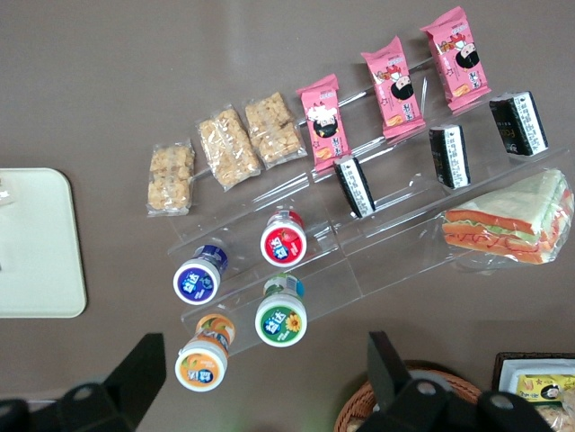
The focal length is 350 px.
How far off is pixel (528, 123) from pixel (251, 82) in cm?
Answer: 37.9 centimetres
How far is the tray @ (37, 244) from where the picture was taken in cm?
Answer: 59.6 centimetres
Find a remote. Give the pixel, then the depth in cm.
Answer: This image doesn't seem to have a remote in it.
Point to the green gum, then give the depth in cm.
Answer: (279, 319), 36.8 centimetres
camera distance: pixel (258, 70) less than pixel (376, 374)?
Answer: no
